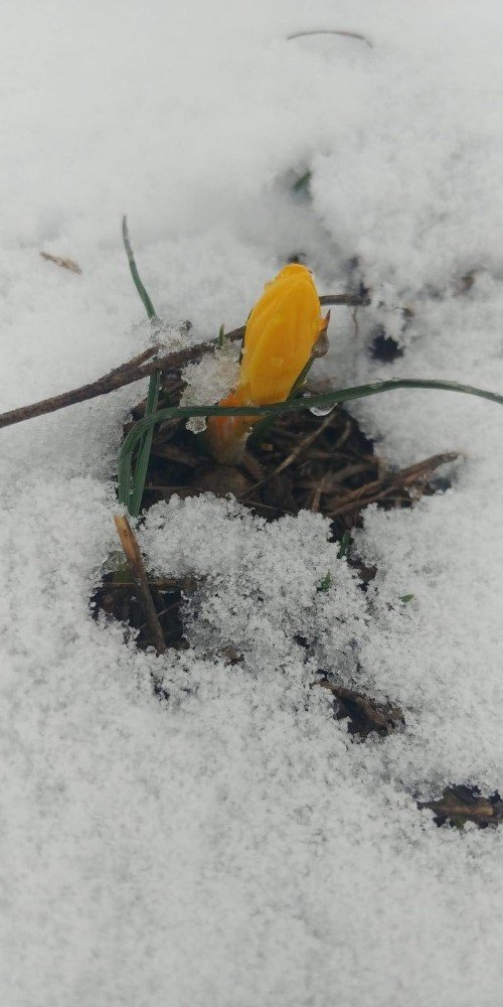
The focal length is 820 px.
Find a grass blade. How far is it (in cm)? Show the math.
Pixel: (151, 392)
Endpoints: (125, 217), (139, 513)
Size in the image = sqrt((139 - 125)^2 + (513 - 217)^2) = 296 px
Actual size: about 6.4 cm
Distance from the camera = focal length * actual size / size in the image = 820 * 6.4 / 296 = 17.7 cm
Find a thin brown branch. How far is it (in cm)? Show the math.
Pixel: (140, 579)
Endpoints: (120, 515), (163, 653)
Size in the image = sqrt((163 - 120)^2 + (653 - 515)^2) = 145 px
Actual size: about 3.0 cm
Distance from the camera = focal length * actual size / size in the image = 820 * 3.0 / 145 = 17.0 cm
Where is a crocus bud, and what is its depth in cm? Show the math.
Pixel: (270, 354)
Endpoints: (221, 461), (308, 270)
Size in the image = sqrt((308 - 221)^2 + (461 - 270)^2) = 210 px
Actual size: about 4.2 cm
Distance from the camera = focal length * actual size / size in the image = 820 * 4.2 / 210 = 16.4 cm
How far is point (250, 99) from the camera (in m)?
0.236
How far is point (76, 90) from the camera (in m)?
0.232
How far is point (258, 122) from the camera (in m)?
0.231
